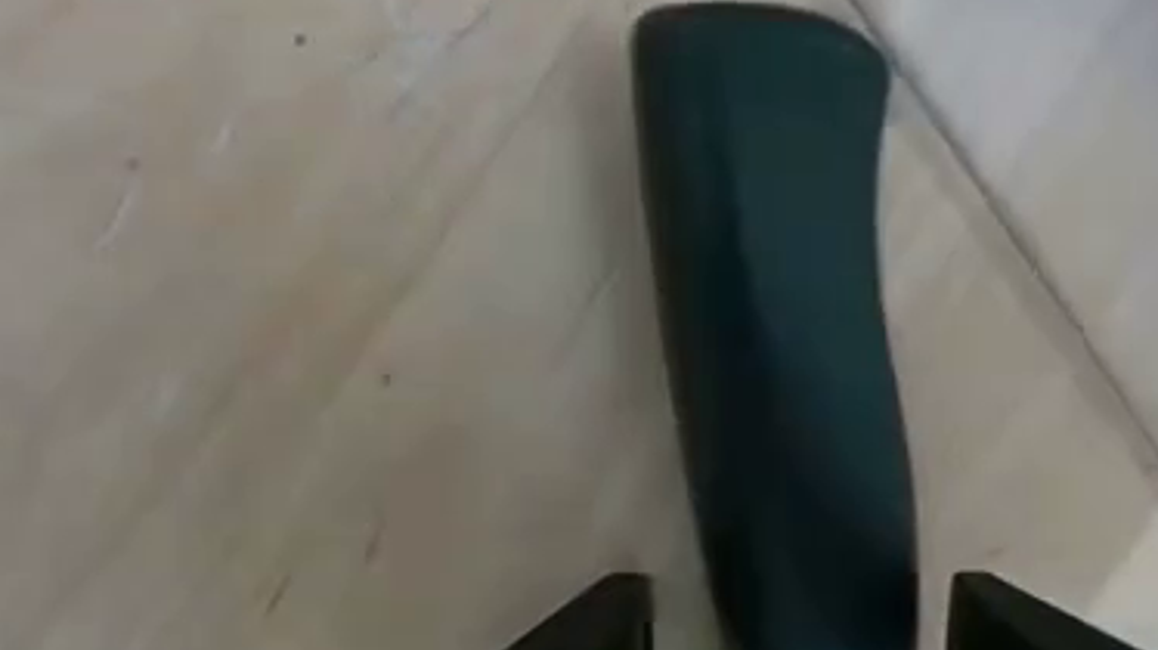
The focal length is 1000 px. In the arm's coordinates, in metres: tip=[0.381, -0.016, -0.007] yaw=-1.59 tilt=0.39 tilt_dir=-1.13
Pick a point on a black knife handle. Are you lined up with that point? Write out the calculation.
Black knife handle: at (763, 437)
Spot straight below the gripper: (788, 609)
Gap right in the image ≈ -0.005 m
Gap up in the image ≈ 0.020 m
Image right, in the arm's axes = (cos(yaw), sin(yaw)) = (cos(-1.59), sin(-1.59)) = (-0.019, -1.000)
Image up, in the arm's axes = (-sin(yaw), cos(yaw)) = (1.000, -0.019)
Move = gap right × image right + gap up × image up = -0.005 × (-0.019, -1.000) + 0.020 × (1.000, -0.019) = (0.020, 0.005) m
Goal = tip + move = (0.381, -0.016) + (0.020, 0.005) = (0.401, -0.011) m
Distance to move = √(0.020² + 0.005²) = 0.021 m
Lined up (within 0.02 m)? 0.021 ≥ 0.02, so no
